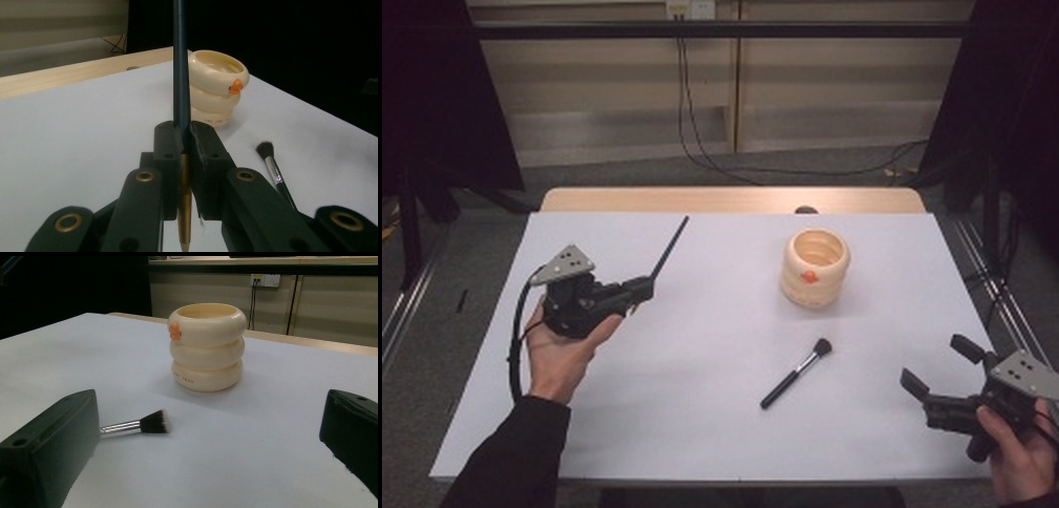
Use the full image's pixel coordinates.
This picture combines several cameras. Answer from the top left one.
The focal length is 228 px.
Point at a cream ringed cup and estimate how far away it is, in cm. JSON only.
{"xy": [216, 84], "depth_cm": 31.7}
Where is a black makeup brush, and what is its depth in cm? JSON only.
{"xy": [274, 167], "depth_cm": 31.6}
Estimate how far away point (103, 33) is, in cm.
166.8
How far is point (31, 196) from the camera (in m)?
0.225
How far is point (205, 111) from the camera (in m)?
0.349
